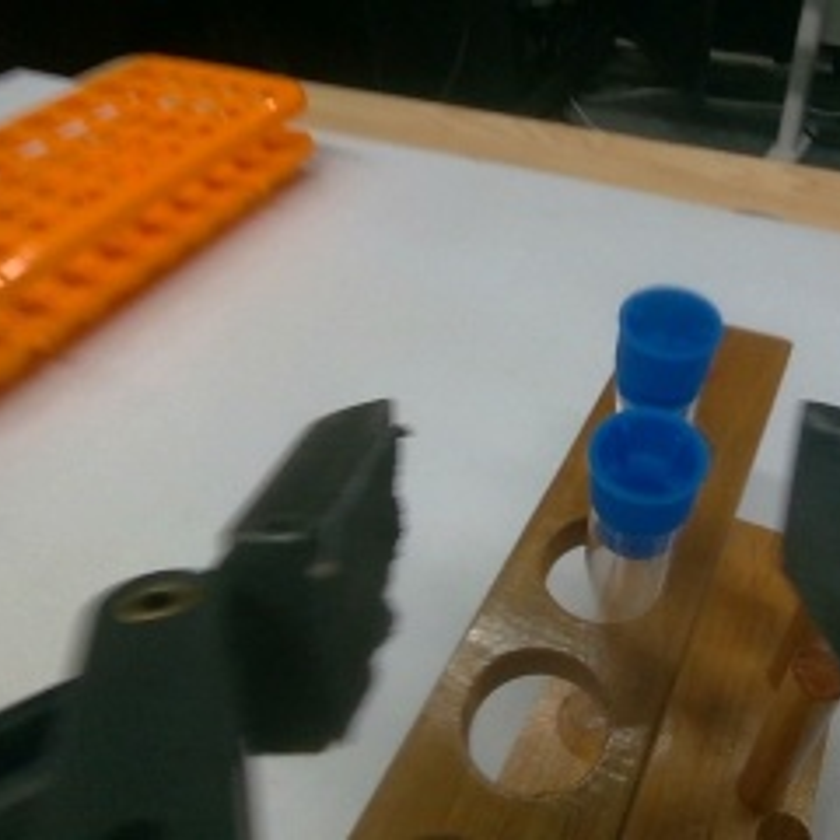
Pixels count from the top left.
Horizontally in the image, the blue cap at [649, 449] is, relative to the orange rack at [26, 229], to the right.
Vertical direction of the blue cap at [649, 449] from the orange rack at [26, 229] in the frame: down
Pushing the orange rack at [26, 229] to the blue cap at [649, 449] moves it, in depth from the camera, closer
